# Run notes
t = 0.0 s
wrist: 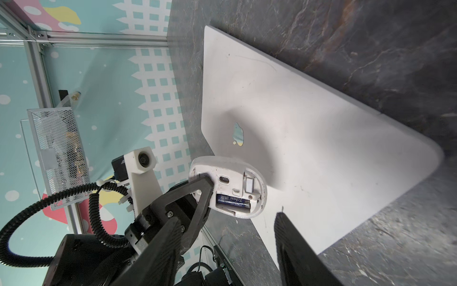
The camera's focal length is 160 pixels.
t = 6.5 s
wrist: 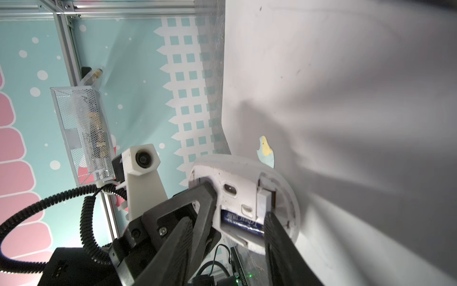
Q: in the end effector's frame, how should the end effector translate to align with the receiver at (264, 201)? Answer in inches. 1.0 to the right, 0.4 up
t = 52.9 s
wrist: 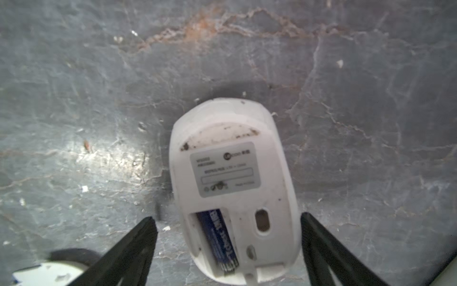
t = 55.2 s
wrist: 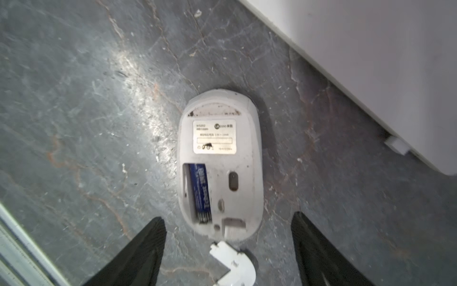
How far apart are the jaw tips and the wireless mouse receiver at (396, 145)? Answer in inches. 5.6
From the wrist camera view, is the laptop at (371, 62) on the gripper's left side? no
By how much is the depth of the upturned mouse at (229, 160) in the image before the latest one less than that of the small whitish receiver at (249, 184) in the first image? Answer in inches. 3.8
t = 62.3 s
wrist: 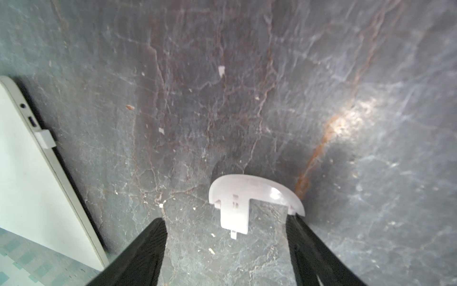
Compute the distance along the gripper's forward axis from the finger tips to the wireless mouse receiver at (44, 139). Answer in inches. 2.3
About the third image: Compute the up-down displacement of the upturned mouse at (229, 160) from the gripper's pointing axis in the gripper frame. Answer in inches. 1.9 up
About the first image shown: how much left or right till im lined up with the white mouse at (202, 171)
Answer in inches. 1.1 to the left
